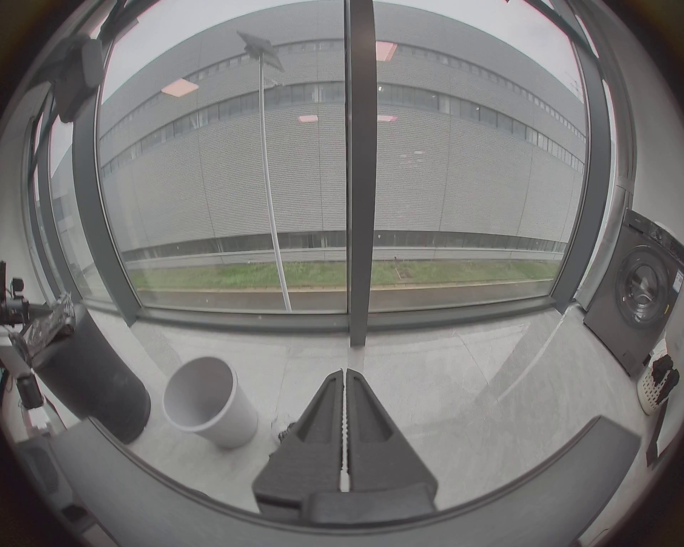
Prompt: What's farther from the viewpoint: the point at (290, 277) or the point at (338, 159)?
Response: the point at (290, 277)

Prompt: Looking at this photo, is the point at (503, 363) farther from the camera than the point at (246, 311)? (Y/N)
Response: N

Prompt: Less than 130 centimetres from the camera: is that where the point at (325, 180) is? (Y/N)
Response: Y

